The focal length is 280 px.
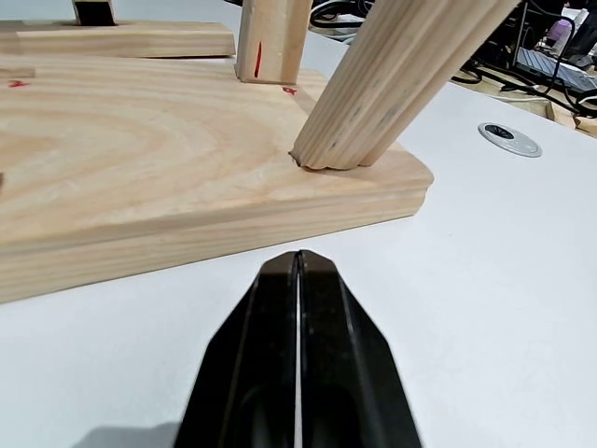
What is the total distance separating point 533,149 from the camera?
0.849 feet

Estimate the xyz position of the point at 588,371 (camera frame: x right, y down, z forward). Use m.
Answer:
(0.117, 0.053, 0.111)

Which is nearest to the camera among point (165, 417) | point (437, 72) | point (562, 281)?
point (165, 417)

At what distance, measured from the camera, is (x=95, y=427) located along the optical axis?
7.2 centimetres

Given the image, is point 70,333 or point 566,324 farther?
point 566,324

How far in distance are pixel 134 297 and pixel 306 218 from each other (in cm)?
7.1

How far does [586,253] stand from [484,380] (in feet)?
0.424

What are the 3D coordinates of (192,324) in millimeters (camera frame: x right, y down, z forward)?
(-35, 28, 95)

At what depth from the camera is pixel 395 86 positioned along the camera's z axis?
0.095 m

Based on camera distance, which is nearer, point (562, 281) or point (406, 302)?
point (406, 302)

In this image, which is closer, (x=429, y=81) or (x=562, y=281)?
(x=429, y=81)

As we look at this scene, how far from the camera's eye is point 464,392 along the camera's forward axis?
98 mm

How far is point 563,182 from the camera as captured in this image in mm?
226

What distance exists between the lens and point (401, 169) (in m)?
0.140

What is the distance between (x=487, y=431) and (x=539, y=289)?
8.4 cm

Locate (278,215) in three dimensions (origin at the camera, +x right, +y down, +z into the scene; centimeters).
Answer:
(-0.8, -1.0, 11.4)

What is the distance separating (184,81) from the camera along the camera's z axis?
16.0 centimetres

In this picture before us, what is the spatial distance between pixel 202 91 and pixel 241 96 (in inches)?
0.81

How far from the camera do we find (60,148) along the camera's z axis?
0.336 feet

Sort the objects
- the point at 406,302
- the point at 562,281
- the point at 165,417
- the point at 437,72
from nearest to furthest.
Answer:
the point at 165,417, the point at 437,72, the point at 406,302, the point at 562,281

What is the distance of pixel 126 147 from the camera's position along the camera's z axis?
110 mm

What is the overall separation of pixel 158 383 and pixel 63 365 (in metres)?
0.026

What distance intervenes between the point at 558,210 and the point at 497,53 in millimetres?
580
